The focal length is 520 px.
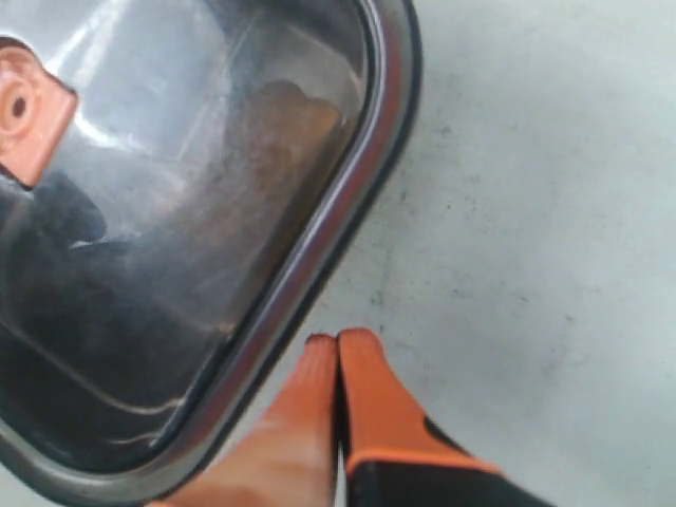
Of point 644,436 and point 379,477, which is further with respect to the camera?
point 644,436

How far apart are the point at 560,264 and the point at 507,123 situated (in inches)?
1.92

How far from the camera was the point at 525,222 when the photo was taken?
17.0 cm

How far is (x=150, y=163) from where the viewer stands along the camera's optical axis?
0.625 feet

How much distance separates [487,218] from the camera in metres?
0.173

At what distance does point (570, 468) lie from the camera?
16.8 centimetres

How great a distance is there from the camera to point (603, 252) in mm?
164

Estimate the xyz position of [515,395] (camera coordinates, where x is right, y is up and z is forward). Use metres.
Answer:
(0.059, -0.053, 0.171)

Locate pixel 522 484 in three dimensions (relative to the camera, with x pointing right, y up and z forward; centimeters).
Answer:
(6.1, -8.2, 17.2)

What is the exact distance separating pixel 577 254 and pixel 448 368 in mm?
56

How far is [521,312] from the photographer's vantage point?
17.0 centimetres

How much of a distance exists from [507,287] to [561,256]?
19mm

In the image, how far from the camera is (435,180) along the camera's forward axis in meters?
0.177

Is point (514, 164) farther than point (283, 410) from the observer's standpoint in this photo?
Yes

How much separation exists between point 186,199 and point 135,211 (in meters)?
0.019

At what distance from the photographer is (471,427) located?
17.6 centimetres

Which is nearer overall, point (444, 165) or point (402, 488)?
point (402, 488)

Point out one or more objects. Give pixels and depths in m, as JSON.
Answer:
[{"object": "lid", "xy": [138, 117], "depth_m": 0.190}]
